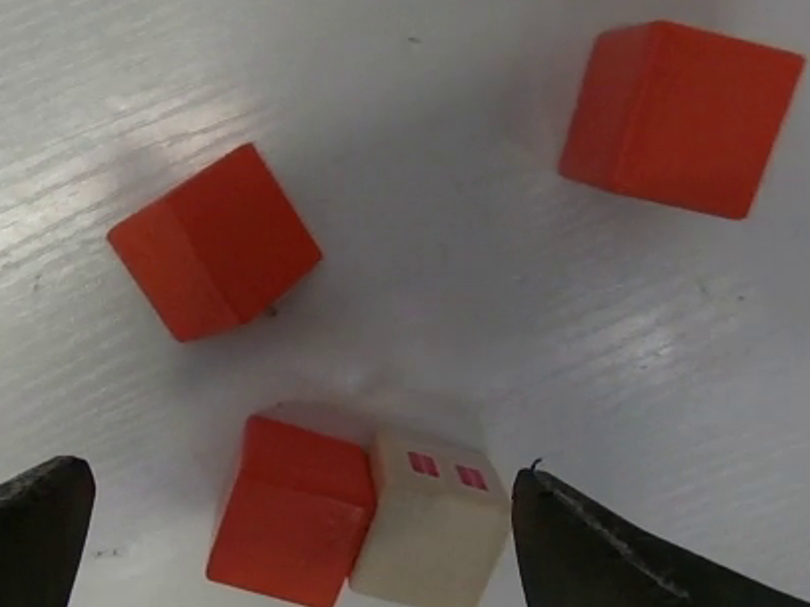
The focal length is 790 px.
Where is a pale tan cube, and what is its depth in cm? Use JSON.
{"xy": [440, 526], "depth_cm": 16.7}
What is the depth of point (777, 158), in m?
0.170
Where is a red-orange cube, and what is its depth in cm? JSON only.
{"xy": [683, 104], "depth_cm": 13.8}
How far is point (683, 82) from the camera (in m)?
0.137
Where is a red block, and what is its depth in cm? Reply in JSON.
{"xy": [303, 498], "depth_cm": 16.3}
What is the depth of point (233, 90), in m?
0.161
